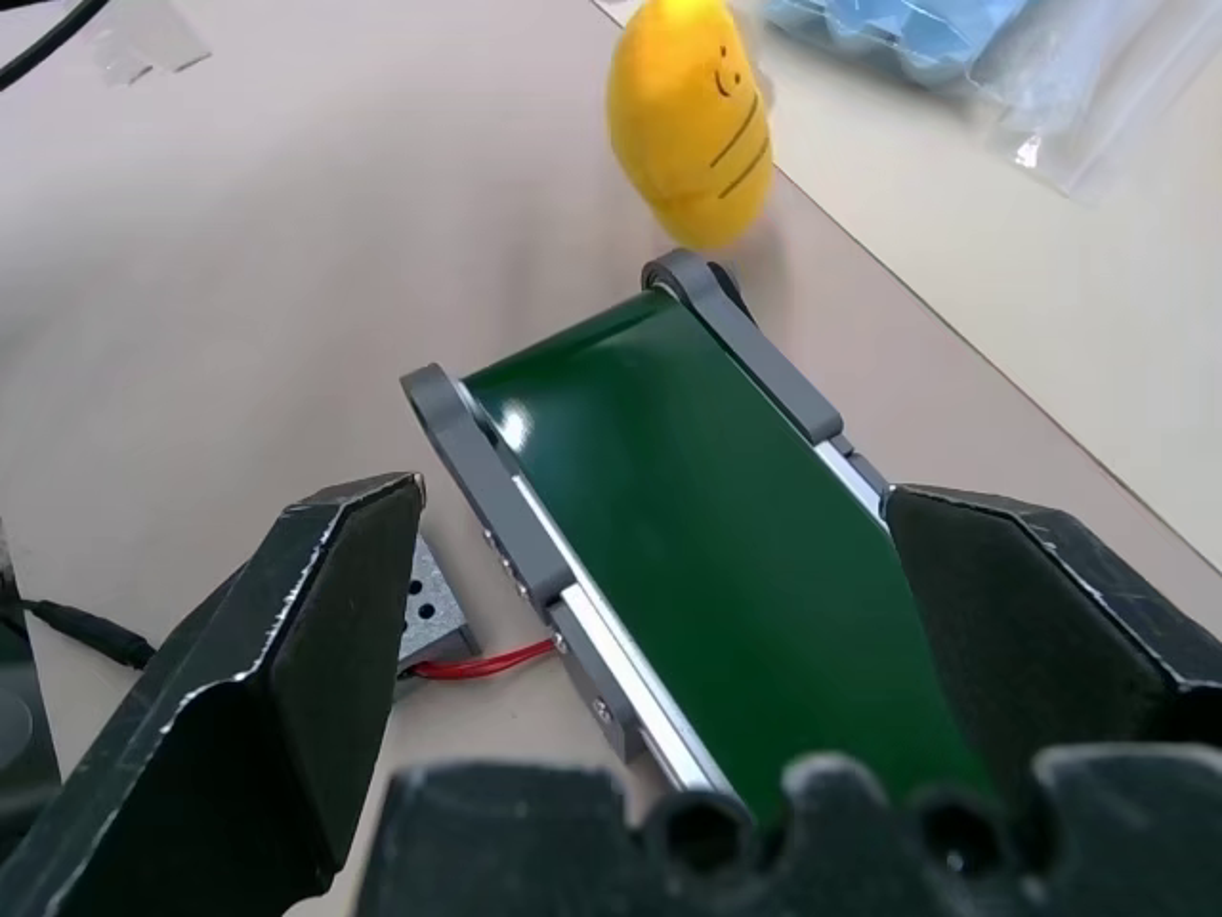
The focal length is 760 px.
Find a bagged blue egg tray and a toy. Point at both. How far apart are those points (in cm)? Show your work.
Bagged blue egg tray: at (927, 39), depth ≈ 41.3 cm
Toy: at (684, 106), depth ≈ 27.9 cm
Offset in the image plane ≈ 17.9 cm
Depth offset = 41.3 - 27.9 = 13.4 cm
Straight-line distance = √(offset in the image plane² + depth offset²) = √(17.9² + 13.4²) = 22.4 cm
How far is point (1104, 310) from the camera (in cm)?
35.1
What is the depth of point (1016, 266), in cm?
36.6
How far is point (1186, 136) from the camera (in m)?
0.408
